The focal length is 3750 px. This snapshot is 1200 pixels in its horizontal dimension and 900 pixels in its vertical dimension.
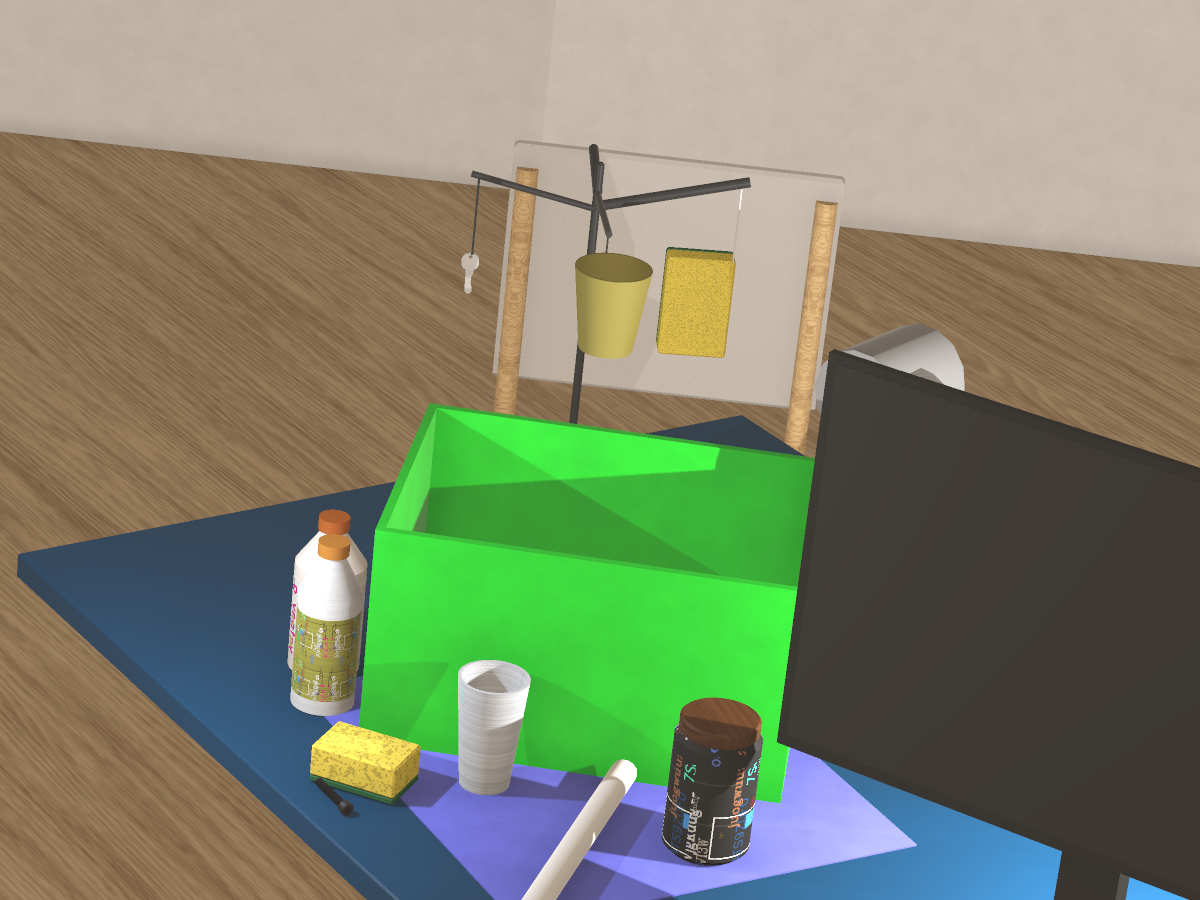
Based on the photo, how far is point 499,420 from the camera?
3686mm

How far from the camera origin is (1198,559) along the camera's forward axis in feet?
9.969

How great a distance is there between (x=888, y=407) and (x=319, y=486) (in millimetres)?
2674

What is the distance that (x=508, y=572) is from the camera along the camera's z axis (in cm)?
342.5

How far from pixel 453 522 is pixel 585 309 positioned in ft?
0.822

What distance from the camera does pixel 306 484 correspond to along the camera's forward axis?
5742mm

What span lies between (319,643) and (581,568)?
0.278 metres

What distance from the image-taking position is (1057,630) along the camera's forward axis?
313.1 cm

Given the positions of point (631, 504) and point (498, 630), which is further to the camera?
point (631, 504)

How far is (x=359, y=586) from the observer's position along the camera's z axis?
3528mm

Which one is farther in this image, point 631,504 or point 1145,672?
point 631,504

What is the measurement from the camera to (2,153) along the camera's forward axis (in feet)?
22.674

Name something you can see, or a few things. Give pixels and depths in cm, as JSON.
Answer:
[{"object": "bottle", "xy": [327, 632], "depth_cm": 351.5}, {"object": "sponge", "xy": [365, 762], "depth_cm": 340.6}]

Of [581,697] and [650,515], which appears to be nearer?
[581,697]

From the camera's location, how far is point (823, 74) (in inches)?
270.80

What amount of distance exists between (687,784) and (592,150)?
0.929m

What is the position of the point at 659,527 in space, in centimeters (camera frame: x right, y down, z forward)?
(5.9, 7.7, 371.1)

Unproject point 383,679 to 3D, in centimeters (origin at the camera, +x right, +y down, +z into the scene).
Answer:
(-20.1, 21.3, 348.6)
